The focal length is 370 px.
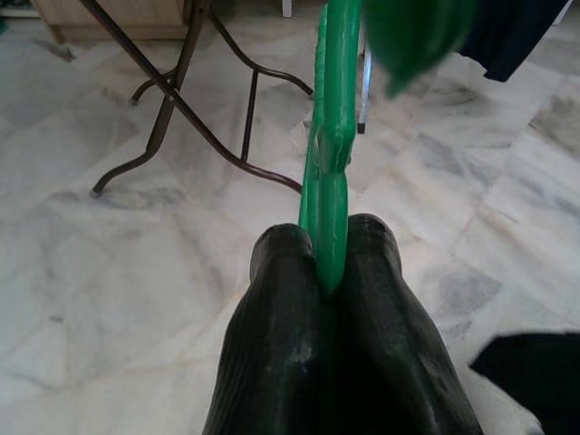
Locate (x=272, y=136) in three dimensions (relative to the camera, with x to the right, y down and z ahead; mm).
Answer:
(-67, -251, 1140)

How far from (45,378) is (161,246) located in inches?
13.88

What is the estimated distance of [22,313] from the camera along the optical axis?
81.5cm

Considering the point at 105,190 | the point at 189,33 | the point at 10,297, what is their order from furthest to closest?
the point at 105,190, the point at 10,297, the point at 189,33

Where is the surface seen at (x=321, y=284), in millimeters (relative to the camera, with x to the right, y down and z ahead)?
(5, 13, 69)

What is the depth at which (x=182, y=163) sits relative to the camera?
1.07 metres

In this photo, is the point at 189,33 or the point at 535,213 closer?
the point at 189,33

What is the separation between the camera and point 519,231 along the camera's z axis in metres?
0.93

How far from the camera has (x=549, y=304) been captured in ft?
2.69

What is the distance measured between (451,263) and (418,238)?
0.10 meters

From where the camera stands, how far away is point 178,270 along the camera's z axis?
870 millimetres

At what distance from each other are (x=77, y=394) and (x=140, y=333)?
15.5 centimetres

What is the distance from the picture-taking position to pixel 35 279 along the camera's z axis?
0.86m

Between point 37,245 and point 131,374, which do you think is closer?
point 131,374

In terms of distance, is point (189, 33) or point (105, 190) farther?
point (105, 190)

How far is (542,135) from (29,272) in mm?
1479

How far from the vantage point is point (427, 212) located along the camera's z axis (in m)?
0.97

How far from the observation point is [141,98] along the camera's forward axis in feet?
4.10

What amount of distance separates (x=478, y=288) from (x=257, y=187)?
608mm

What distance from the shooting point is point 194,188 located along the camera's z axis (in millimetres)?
1014

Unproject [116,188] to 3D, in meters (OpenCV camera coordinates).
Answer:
(-0.493, -0.078, 1.013)

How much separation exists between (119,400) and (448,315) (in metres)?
0.70

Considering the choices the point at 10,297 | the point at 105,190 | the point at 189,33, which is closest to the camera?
the point at 189,33
